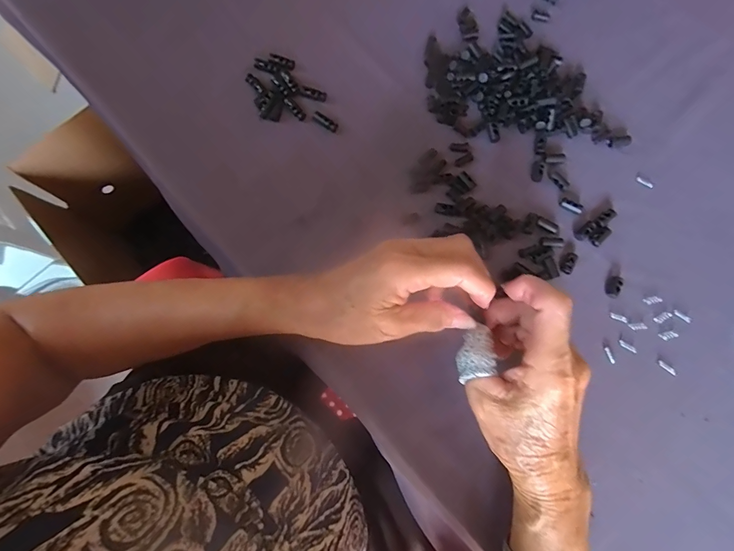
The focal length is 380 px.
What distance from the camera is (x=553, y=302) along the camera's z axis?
0.747ft

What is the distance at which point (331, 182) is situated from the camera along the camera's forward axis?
0.34m

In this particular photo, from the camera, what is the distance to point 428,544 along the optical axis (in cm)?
36.5

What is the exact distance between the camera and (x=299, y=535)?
0.29 metres

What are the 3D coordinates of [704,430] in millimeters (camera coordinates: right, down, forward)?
(274, 126, 308)

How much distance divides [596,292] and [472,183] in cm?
14.4

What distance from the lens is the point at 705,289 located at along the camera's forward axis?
13.05 inches

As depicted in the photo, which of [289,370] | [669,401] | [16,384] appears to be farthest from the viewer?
[289,370]

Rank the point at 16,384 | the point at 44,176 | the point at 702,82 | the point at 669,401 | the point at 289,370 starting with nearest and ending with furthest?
the point at 16,384 → the point at 669,401 → the point at 702,82 → the point at 289,370 → the point at 44,176

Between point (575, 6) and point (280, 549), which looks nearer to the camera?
point (280, 549)

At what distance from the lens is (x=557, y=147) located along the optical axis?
353 mm

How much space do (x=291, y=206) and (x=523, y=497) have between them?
0.28 m

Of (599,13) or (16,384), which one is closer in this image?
(16,384)

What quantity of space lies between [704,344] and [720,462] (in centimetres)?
9.4

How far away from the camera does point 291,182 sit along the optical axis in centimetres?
34.4

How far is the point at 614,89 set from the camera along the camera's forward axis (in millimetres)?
370

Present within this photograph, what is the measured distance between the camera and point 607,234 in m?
0.34

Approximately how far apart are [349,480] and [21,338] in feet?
0.94

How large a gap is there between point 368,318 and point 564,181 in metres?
0.23

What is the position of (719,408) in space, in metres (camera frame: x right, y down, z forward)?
(0.291, 0.110, 0.312)

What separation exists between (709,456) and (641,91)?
0.33m

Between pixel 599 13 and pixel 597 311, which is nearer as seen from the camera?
pixel 597 311

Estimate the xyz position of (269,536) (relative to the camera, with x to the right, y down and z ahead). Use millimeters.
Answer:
(-69, 185, 267)
